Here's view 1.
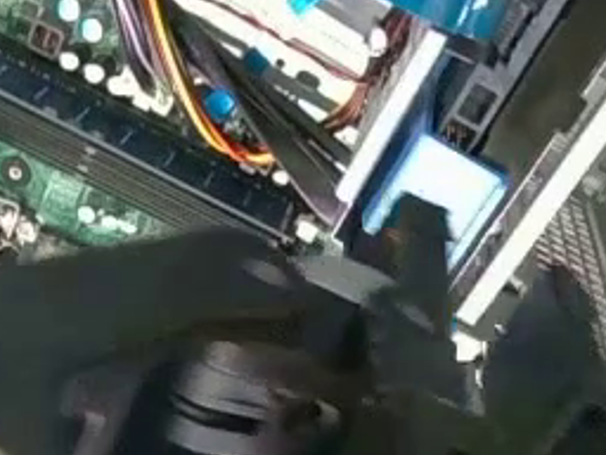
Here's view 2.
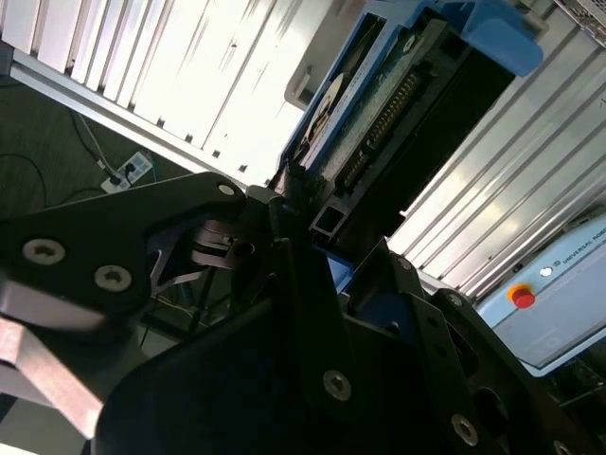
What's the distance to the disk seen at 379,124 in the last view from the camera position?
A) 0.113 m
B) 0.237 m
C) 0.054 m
A) 0.113 m
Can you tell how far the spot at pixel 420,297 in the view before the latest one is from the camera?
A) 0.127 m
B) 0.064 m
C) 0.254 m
A) 0.127 m
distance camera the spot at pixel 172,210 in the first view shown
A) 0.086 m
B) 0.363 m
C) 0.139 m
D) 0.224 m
B) 0.363 m
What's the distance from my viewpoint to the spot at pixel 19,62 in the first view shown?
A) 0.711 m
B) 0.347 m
B) 0.347 m
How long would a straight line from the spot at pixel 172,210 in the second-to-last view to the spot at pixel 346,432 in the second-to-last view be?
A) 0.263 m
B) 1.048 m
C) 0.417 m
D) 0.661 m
A) 0.263 m
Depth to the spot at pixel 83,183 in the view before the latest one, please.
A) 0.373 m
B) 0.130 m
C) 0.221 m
A) 0.373 m
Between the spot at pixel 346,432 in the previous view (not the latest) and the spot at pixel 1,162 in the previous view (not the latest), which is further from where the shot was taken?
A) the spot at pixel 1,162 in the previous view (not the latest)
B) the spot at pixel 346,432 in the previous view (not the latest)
A) the spot at pixel 1,162 in the previous view (not the latest)
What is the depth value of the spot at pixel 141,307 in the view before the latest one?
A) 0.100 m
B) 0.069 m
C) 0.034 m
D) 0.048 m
A) 0.100 m
